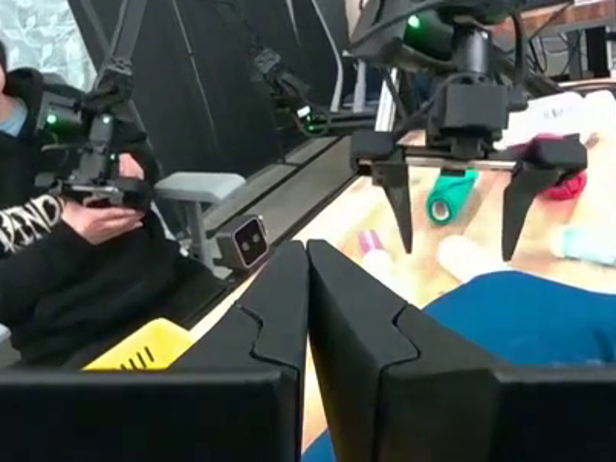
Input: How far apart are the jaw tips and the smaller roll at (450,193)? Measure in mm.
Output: About 443 millimetres.
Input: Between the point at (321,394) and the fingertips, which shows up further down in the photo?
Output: The point at (321,394).
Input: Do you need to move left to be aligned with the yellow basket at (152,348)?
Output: Yes.
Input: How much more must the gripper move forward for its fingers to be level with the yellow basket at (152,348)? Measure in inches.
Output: About 8 inches.
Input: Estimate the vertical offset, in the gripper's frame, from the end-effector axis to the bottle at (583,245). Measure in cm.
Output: 14 centimetres down.
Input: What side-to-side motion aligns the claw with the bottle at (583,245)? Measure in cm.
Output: 26 centimetres to the right.
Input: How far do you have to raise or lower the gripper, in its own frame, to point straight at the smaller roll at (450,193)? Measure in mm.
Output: 134 millimetres down.
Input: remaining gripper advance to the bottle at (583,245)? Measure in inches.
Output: About 11 inches.
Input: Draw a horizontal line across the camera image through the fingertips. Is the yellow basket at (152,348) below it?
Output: Yes.
